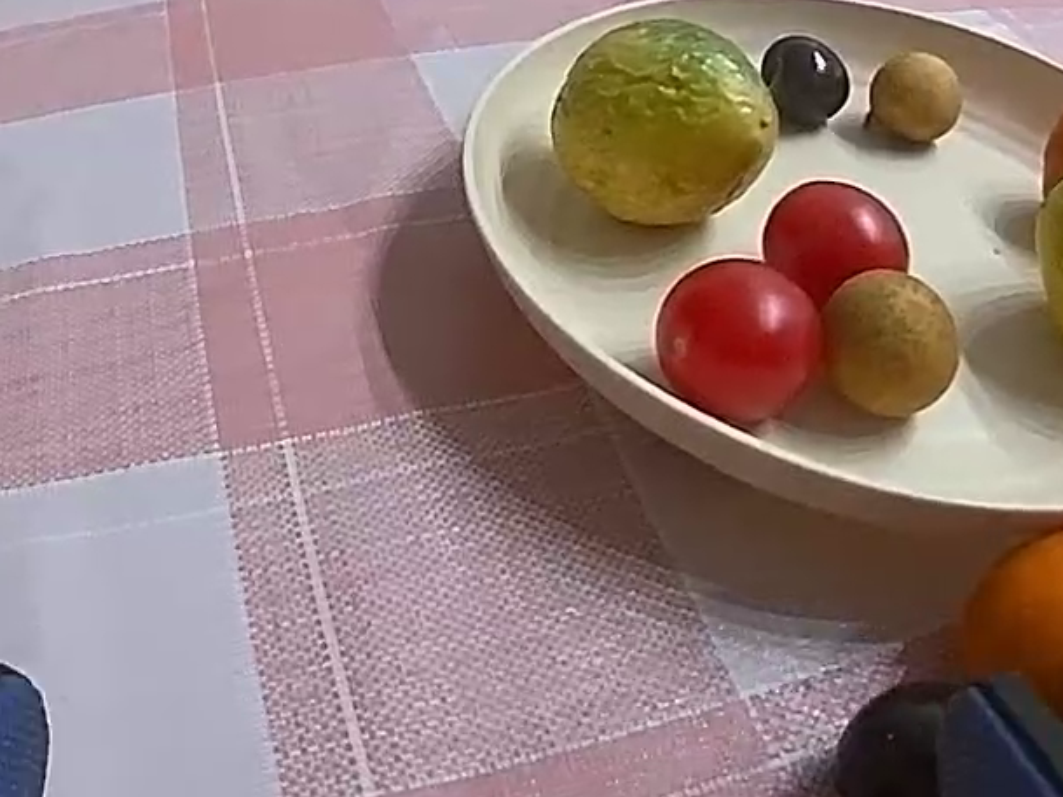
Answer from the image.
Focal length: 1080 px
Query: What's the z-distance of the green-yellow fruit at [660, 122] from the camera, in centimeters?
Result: 22.9 centimeters
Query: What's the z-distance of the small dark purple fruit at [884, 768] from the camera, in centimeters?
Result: 14.8 centimeters
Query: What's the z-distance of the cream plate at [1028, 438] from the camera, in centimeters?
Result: 20.9 centimeters
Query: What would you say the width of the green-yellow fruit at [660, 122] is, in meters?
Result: 0.048 meters
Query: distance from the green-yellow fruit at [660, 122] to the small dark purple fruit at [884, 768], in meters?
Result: 0.142 meters
